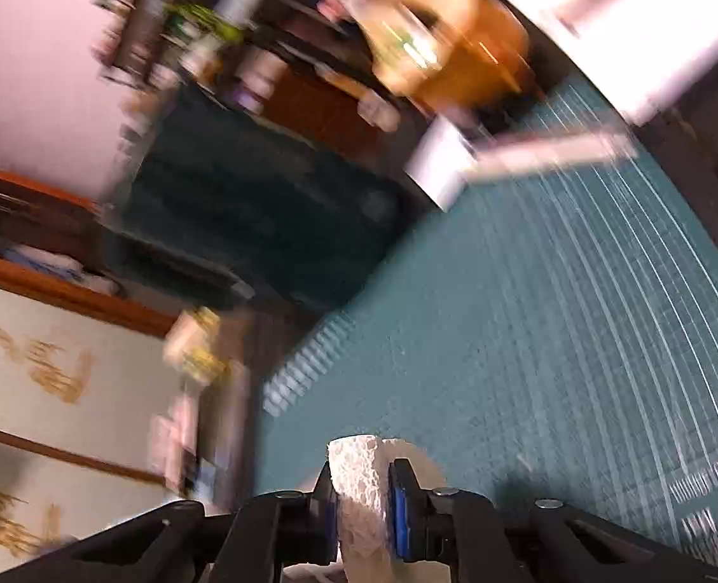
### What's the z-distance of the surface at (390, 192) from the camera?
A. 30.6in
B. 16.7in
B

### Work out which of the surface at (452, 84) and the wooden cabinet near (4, 205) is closer to the camera.
A. the wooden cabinet near (4, 205)
B. the surface at (452, 84)
B

### What's the depth of the surface at (9, 370) in this frame?
A. 28.9in
B. 6.4in
C. 13.6in
D. 61.5in
D

### If you stretched a string from the surface at (585, 363) straight to the wooden cabinet near (4, 205), how long would it be?
A. 122.6in
B. 14.7in
C. 29.9in
D. 60.5in
A

### The surface at (232, 456) is how far from the camera?
A. 22.1in
B. 47.6in
A

### From the camera, how far is the surface at (21, 372)?
A. 13.9in
B. 6.6in
C. 29.6in
D. 62.7in
D

### From this vantage point, how far off is the surface at (542, 540)?
A. 2.7in
B. 1.8in
A

